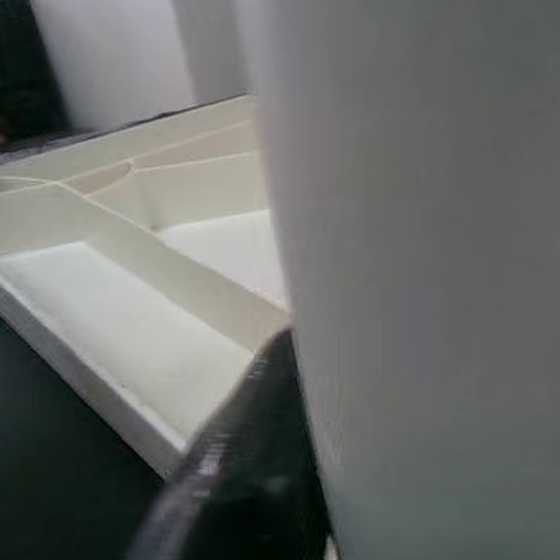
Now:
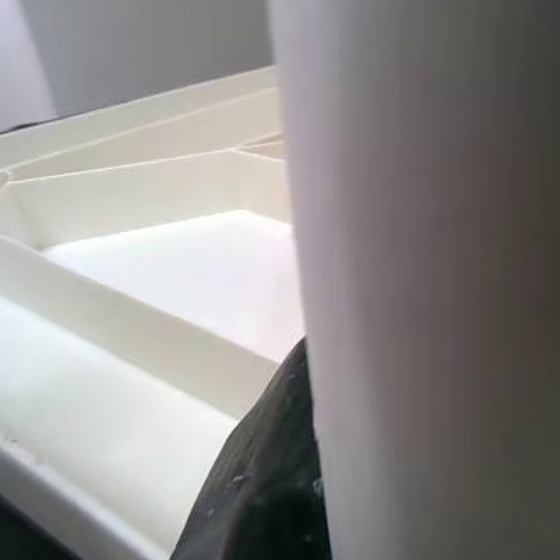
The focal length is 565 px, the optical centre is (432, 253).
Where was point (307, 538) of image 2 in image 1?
on the gripper
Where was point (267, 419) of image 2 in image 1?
on the gripper
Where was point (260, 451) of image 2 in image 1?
on the gripper
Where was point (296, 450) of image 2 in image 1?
on the gripper
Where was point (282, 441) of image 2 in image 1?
on the gripper
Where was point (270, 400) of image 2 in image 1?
on the gripper
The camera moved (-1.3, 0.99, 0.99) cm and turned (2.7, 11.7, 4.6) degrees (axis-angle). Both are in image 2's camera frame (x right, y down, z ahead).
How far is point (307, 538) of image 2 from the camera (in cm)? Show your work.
Same point in image 1: it moves with the camera, so can't triangulate
Estimated depth ~ 5.9 cm
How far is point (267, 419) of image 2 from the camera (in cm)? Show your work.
Same point in image 1: it moves with the camera, so can't triangulate
Estimated depth ~ 6.6 cm
